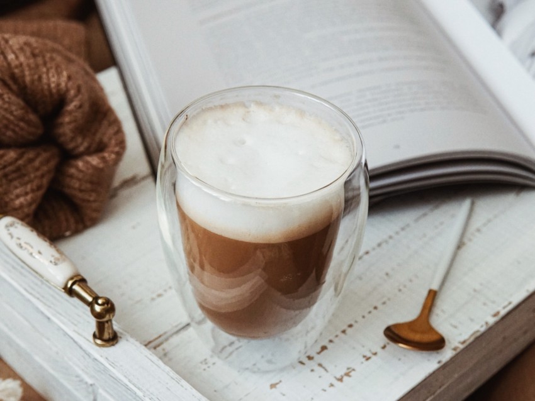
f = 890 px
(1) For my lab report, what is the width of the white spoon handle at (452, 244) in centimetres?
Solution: 0.7 cm
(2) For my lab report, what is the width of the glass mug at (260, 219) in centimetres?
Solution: 8.3 cm
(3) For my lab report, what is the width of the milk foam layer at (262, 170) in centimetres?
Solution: 6.4 cm
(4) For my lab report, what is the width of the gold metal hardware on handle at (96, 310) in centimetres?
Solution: 1.0 cm
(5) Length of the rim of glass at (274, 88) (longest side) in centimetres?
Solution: 7.9 cm
